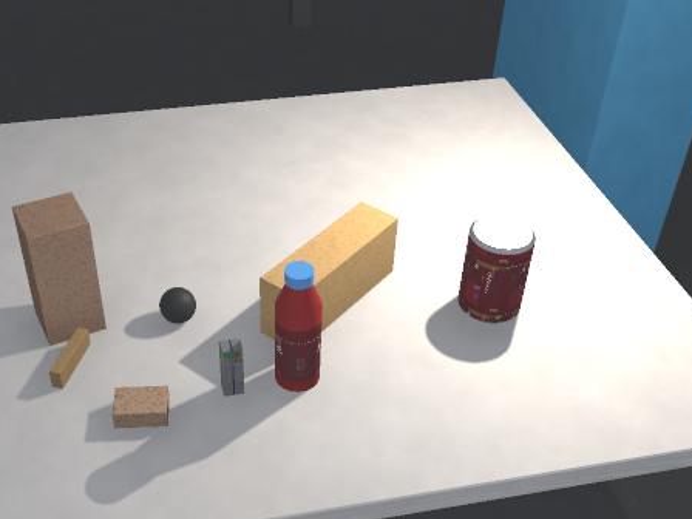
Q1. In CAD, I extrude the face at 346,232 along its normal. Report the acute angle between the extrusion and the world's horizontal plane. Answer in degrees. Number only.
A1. 90

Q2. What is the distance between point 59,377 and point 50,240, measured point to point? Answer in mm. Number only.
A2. 148

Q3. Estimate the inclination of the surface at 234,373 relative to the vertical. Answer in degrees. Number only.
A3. 0

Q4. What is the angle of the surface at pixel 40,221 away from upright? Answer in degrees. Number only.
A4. 90

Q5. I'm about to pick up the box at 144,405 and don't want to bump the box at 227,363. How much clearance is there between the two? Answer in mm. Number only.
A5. 58

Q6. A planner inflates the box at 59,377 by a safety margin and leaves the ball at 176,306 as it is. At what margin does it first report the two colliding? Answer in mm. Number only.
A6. 85

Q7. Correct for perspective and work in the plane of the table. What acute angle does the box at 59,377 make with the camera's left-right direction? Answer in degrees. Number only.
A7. 79

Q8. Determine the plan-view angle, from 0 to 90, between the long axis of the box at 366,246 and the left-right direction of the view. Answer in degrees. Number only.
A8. 54

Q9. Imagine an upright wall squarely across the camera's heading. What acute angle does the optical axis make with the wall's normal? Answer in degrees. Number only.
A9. 38

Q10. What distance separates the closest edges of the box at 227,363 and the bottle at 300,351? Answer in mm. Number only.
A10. 37

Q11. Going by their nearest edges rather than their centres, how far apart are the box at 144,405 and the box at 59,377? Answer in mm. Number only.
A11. 64

